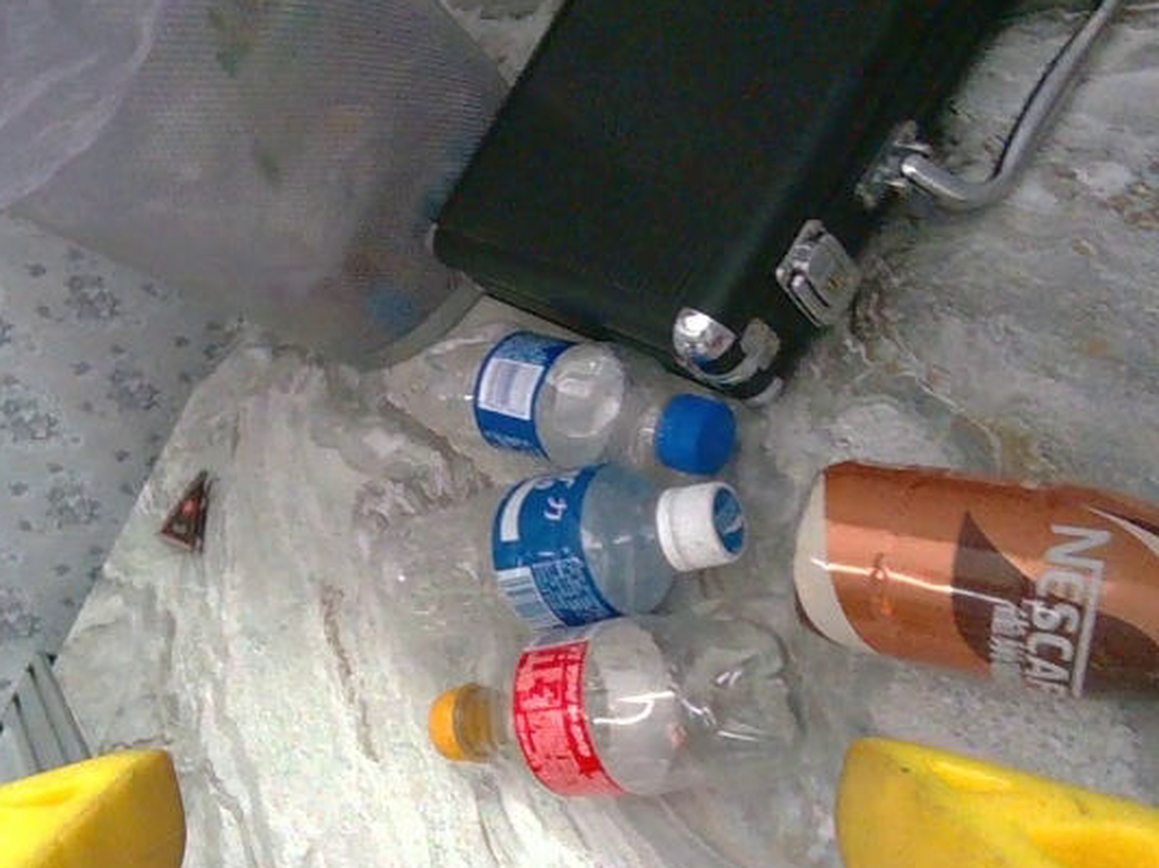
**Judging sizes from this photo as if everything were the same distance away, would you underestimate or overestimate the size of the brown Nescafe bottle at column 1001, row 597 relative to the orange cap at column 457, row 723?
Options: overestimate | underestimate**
overestimate

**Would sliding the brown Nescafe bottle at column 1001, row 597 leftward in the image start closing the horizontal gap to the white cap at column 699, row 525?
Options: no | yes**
yes

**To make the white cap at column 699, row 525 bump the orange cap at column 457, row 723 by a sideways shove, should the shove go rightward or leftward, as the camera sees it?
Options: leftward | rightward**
leftward

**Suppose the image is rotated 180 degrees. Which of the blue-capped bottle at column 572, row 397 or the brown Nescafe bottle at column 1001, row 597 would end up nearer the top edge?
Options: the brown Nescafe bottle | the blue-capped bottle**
the brown Nescafe bottle

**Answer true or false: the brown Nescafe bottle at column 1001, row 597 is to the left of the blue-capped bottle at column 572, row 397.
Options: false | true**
false

